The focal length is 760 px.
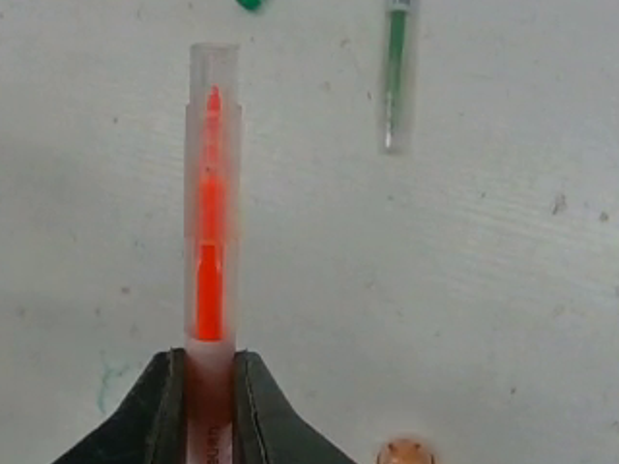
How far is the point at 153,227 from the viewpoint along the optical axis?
0.313 m

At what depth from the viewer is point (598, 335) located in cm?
27.5

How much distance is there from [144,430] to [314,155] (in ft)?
0.702

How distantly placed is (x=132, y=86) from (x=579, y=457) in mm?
225

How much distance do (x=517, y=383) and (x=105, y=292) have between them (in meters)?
0.166

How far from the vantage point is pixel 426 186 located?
0.292m

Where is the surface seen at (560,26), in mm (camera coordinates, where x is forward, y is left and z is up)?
(289, -89, 74)

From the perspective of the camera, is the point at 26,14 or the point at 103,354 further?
the point at 26,14

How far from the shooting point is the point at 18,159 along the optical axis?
33.0cm

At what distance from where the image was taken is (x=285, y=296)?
29.8 centimetres

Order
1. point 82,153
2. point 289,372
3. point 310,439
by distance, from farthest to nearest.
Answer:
point 82,153
point 289,372
point 310,439

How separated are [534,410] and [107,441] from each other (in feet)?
0.699

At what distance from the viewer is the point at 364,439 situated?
0.286 m

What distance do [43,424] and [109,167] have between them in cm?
11.4

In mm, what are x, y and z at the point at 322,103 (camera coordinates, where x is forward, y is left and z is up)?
(304, -4, 50)

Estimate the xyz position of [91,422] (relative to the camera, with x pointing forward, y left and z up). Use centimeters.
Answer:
(30.9, 9.1, -8.0)

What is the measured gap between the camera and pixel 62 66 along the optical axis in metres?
0.331

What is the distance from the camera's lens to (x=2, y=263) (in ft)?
1.070

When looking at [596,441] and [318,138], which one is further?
[318,138]

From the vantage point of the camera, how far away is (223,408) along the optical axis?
134mm

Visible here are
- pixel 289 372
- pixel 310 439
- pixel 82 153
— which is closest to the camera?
pixel 310 439

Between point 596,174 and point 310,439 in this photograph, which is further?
point 596,174

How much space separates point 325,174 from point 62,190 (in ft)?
0.381
